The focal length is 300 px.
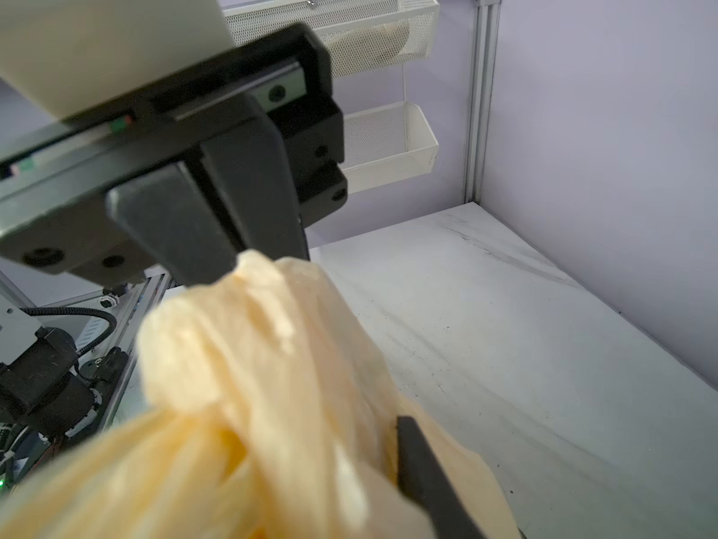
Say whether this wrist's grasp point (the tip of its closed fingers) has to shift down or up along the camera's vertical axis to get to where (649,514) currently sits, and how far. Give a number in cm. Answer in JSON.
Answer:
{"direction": "down", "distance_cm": 14.9}

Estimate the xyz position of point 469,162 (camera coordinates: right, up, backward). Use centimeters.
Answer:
(24.9, 22.9, -68.5)

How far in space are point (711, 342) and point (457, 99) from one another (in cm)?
51.8

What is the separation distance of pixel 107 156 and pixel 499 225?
646 millimetres

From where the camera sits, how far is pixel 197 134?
0.257 feet

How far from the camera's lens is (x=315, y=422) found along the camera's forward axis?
0.207 feet

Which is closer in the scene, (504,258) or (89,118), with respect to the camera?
(89,118)

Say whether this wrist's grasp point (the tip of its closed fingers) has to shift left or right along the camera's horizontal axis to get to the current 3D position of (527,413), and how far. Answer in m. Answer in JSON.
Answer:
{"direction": "right", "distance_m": 0.191}

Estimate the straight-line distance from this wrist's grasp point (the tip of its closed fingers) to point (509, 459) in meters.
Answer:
0.300

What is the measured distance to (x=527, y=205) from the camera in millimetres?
575

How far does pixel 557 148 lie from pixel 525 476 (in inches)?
17.15

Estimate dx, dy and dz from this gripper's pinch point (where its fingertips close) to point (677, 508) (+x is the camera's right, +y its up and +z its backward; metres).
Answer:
(0.277, -0.145, -0.175)

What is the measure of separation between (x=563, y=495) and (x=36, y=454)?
0.609 meters

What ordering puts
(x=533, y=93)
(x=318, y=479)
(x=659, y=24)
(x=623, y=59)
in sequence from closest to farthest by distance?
1. (x=318, y=479)
2. (x=659, y=24)
3. (x=623, y=59)
4. (x=533, y=93)

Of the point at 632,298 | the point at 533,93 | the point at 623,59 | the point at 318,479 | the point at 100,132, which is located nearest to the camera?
the point at 318,479

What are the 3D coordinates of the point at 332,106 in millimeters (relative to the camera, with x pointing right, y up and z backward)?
(-10, 55, -108)

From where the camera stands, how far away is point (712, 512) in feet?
0.870

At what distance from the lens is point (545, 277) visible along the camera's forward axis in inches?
19.38

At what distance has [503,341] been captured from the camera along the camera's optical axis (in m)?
0.418

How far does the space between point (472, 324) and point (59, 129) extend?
1.493 feet

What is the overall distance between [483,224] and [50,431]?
29.43 inches

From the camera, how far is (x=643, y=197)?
37.4 centimetres

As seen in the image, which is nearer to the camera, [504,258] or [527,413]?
[527,413]

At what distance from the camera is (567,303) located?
447 mm

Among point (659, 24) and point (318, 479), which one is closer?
point (318, 479)

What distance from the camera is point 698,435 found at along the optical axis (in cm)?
30.7

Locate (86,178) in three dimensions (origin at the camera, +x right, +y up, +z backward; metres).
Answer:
(-0.069, 0.022, -0.074)
